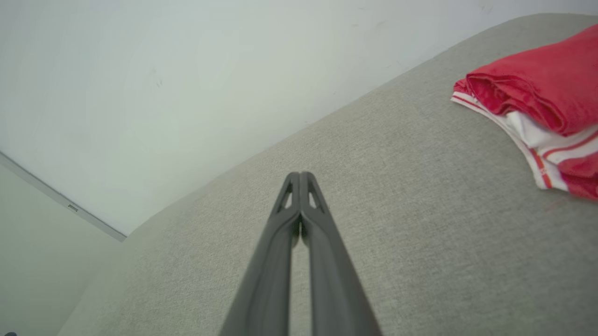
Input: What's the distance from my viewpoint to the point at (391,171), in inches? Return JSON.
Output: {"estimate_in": 9.4}
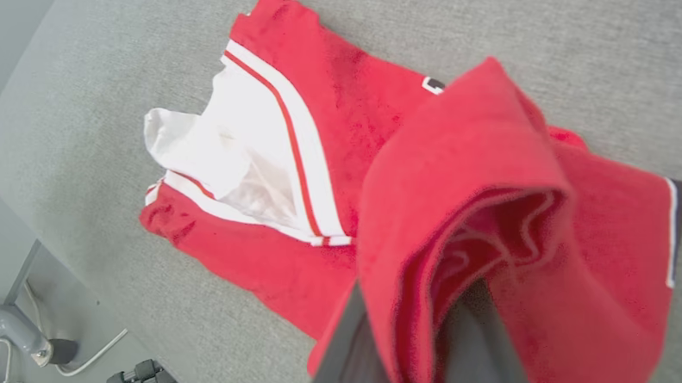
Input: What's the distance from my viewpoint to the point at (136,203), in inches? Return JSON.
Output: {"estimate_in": 13.4}
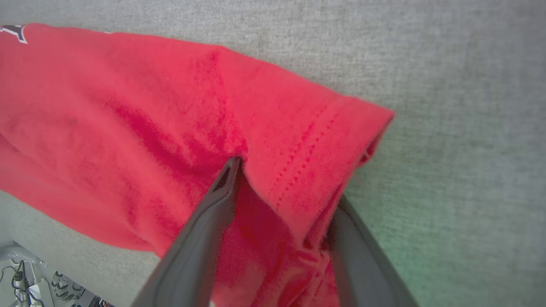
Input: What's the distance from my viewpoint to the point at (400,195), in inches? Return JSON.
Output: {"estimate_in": 3.3}
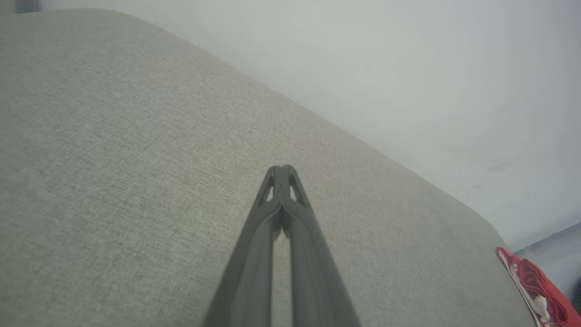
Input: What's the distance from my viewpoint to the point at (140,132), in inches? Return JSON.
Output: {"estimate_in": 8.3}
